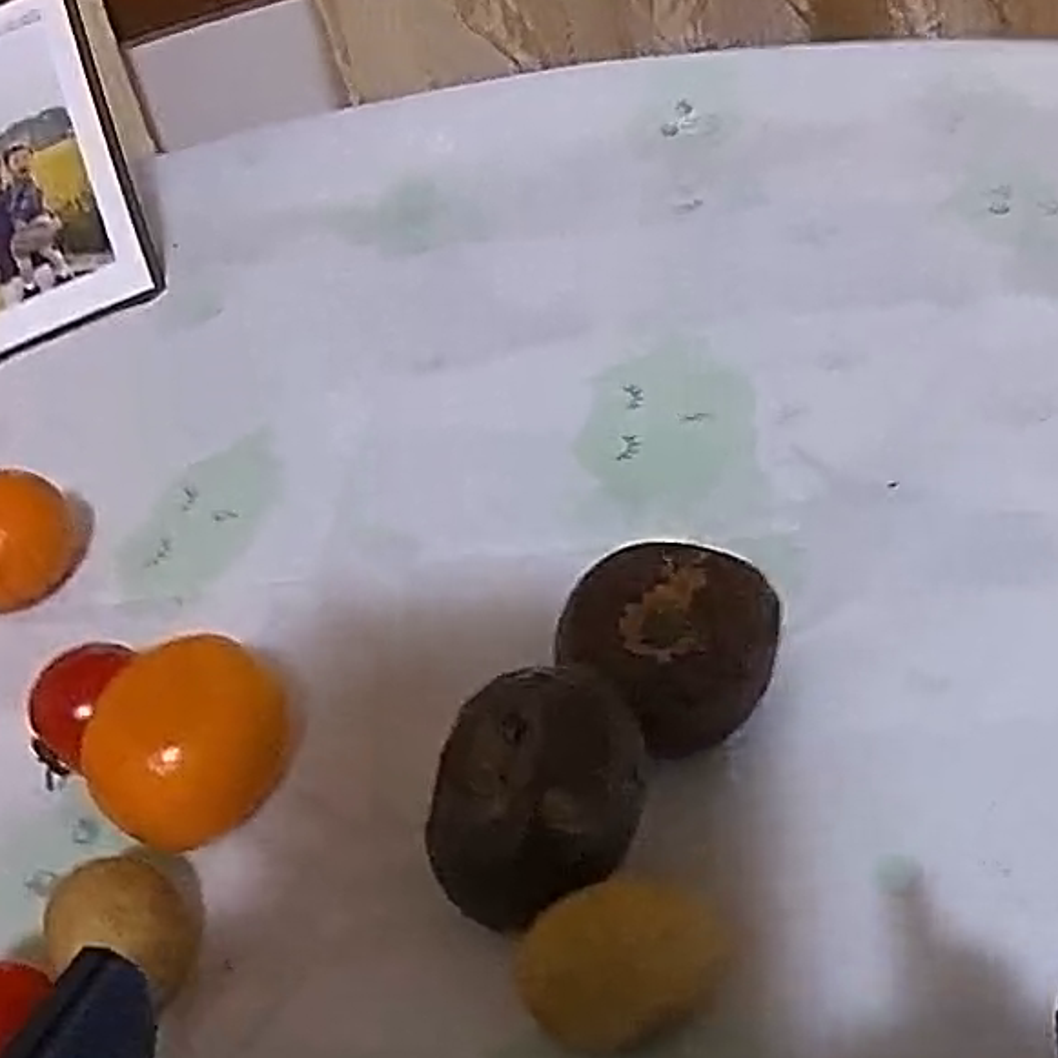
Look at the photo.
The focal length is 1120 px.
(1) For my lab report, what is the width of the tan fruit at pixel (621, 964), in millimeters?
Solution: 31
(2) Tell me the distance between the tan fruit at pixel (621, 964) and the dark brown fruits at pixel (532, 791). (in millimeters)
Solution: 30
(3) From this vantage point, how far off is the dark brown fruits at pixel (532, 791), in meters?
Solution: 0.165
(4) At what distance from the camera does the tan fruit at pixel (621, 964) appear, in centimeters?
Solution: 15.0
